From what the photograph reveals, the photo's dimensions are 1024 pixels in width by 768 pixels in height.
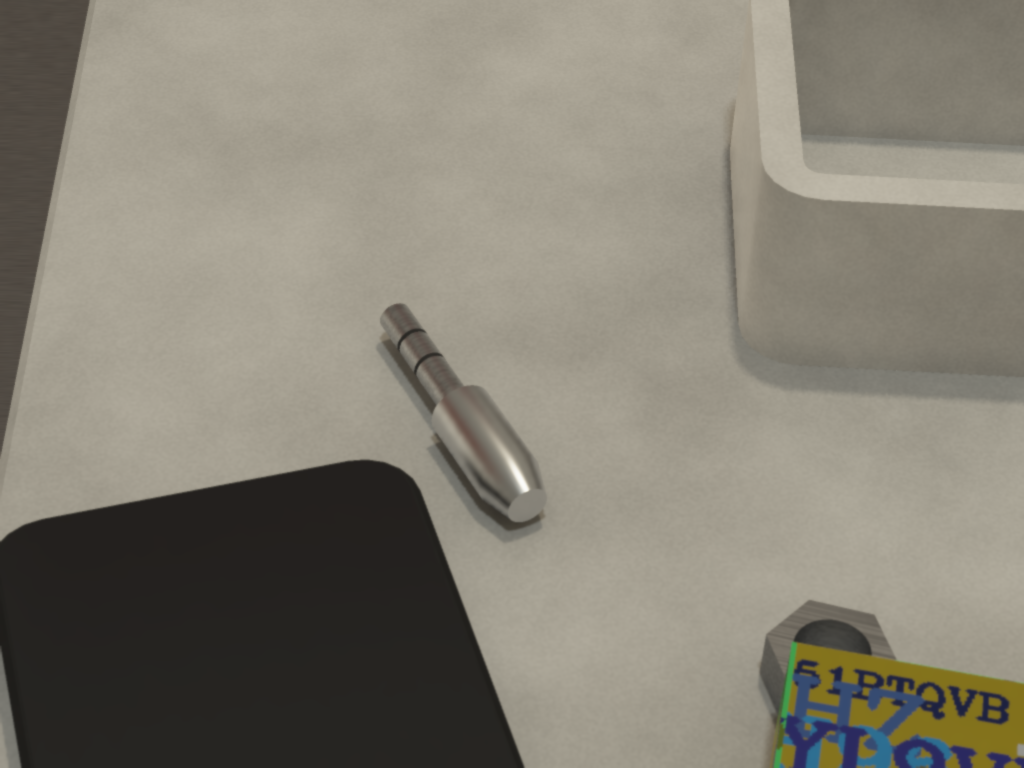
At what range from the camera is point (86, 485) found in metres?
0.391

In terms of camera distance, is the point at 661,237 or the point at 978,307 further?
the point at 661,237

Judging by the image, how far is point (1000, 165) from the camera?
1.526 feet

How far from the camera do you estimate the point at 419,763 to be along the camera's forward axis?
339 millimetres

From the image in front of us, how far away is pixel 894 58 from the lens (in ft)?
1.498

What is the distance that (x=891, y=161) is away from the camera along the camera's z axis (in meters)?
0.465

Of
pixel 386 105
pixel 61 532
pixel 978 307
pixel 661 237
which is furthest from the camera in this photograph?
pixel 386 105

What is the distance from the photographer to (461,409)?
0.392 m

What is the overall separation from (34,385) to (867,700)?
0.173 metres

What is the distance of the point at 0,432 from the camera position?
1.663 m

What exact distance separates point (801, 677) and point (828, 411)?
3.59 inches

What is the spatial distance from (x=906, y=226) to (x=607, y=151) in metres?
0.092

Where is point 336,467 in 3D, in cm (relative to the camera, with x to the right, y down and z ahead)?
(-3.1, 1.5, 38.5)

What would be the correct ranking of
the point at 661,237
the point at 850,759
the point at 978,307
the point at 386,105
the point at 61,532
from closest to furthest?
the point at 850,759 → the point at 61,532 → the point at 978,307 → the point at 661,237 → the point at 386,105

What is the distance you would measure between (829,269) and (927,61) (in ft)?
0.249

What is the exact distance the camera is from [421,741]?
1.121 ft

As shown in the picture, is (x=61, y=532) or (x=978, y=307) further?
(x=978, y=307)

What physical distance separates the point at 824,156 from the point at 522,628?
0.483 ft

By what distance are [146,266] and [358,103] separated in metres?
0.070

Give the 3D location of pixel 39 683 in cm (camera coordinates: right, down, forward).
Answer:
(-7.6, 4.8, 34.8)

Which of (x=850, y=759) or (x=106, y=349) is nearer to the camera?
(x=850, y=759)

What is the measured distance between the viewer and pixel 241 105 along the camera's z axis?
477 mm

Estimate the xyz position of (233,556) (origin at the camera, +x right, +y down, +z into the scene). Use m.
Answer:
(-0.048, 0.029, 0.369)
